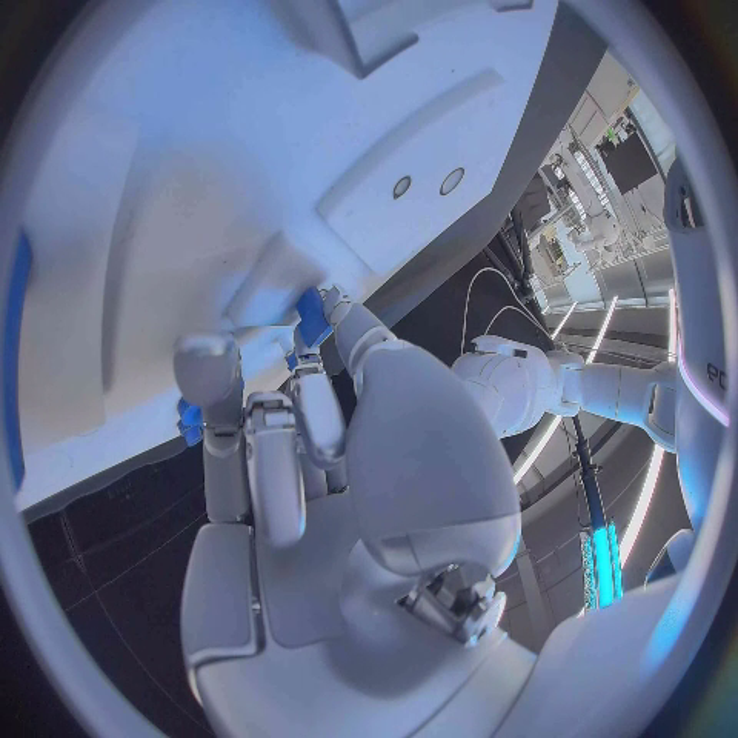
Input: What's the camera's distance to the spot at (391, 260)?
Output: 0.174 m
Input: The spot at (351, 286) — depth?
Output: 0.171 m
Input: Which would the camera see as farther away: the spot at (282, 309) or the spot at (521, 279)?
Output: the spot at (521, 279)
Input: Okay, the spot at (283, 302) versus the spot at (352, 266): which one's closer to the camera?
Output: the spot at (283, 302)
Input: Let me check the distance from the spot at (521, 279) to the spot at (282, 309).
Output: 0.737 m
